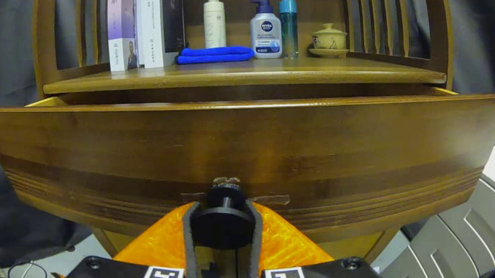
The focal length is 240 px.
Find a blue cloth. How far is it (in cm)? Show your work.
Pixel: (224, 54)
Edge pixels: (178, 56), (252, 53)
Size in the image = √((252 - 178)² + (56 - 53)²) = 74 px
Physical size ≈ 13.0 cm
Distance = focal length · physical size / size in the image = 240 · 13.0 / 74 = 42.2 cm
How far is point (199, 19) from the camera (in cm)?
53.6
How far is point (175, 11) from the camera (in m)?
0.434
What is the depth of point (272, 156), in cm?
14.4
